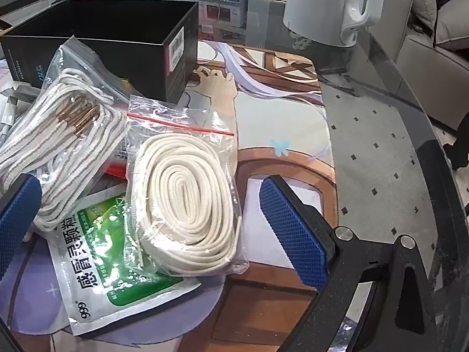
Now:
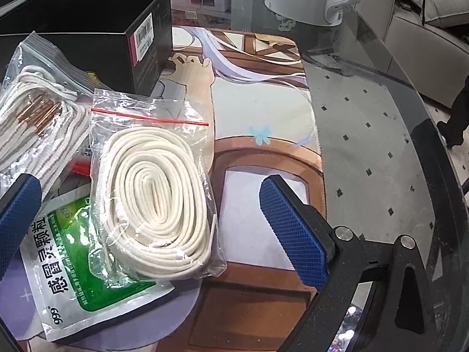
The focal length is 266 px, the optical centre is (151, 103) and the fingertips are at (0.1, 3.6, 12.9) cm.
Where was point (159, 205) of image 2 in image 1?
[189, 206]
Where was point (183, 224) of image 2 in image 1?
[212, 224]
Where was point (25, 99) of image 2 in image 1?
[66, 100]
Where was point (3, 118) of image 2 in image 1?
[44, 117]
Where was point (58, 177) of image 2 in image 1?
[93, 176]
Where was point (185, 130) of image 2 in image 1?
[212, 138]
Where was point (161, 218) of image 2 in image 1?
[191, 218]
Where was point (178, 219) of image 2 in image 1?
[207, 220]
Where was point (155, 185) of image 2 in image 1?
[186, 188]
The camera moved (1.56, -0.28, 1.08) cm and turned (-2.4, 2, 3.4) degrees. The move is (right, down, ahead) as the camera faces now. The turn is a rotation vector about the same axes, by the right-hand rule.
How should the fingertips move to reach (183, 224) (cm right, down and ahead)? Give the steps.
In image 1: (212, 224)
Lens distortion: too large to triangulate
Depth ≈ 12.2 cm
Right of the camera ≈ 1.6 cm
Down from the camera ≈ 6.0 cm
Offset = (right, down, depth) − fingertips = (1.6, 6.0, 12.2) − (0.1, 3.6, 12.9) = (1.5, 2.4, -0.7) cm
Between the fingers? no
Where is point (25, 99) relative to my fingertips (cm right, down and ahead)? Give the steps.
In image 1: (66, 100)
Lens distortion: too large to triangulate
Depth ≈ 13.8 cm
Right of the camera ≈ -7.1 cm
Down from the camera ≈ -0.2 cm
Offset = (right, down, depth) − fingertips = (-7.1, -0.2, 13.8) − (0.1, 3.6, 12.9) = (-7.2, -3.8, 0.9) cm
Between the fingers? no
